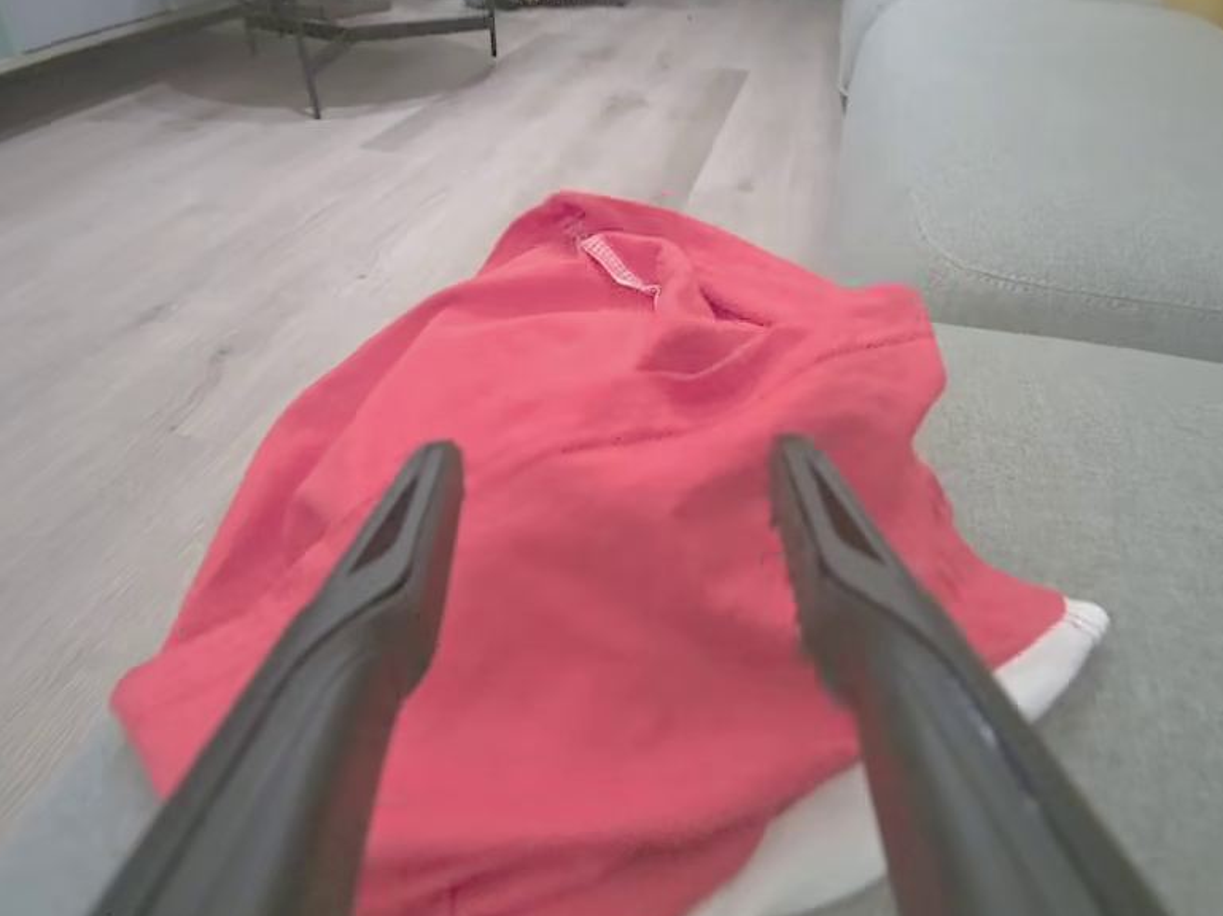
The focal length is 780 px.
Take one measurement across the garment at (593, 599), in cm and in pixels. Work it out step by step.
Real size ≈ 21.5 cm
Endpoints: (352, 356), (874, 883)
Apparent size = sqrt((874 - 352)^2 + (883 - 356)^2) = 742 px
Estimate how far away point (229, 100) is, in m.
1.93
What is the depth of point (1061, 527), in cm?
26.7
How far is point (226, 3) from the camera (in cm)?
221.4
